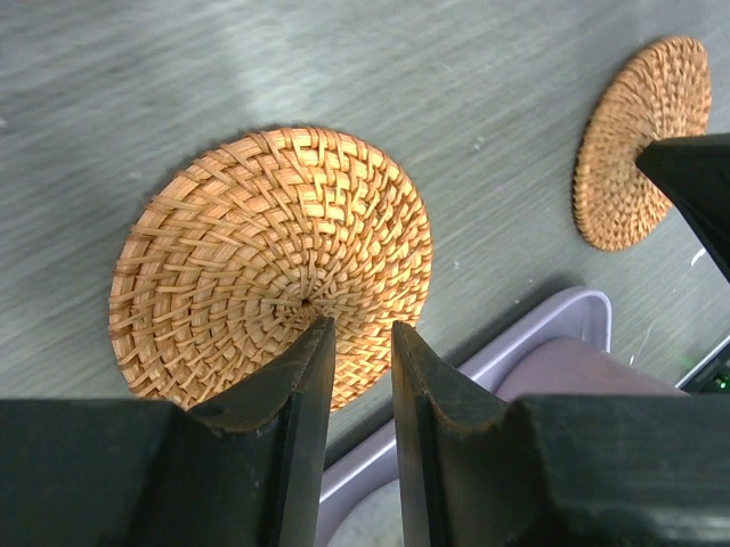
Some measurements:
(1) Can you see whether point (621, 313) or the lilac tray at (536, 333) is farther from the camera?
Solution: Point (621, 313)
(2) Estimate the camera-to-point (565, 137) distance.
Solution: 183 mm
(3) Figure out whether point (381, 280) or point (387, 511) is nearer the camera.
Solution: Point (381, 280)
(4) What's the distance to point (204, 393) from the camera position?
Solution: 137 mm
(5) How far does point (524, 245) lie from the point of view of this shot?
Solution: 198 mm
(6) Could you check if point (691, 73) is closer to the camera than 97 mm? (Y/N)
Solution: N
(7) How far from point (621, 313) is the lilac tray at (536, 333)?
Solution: 93 mm
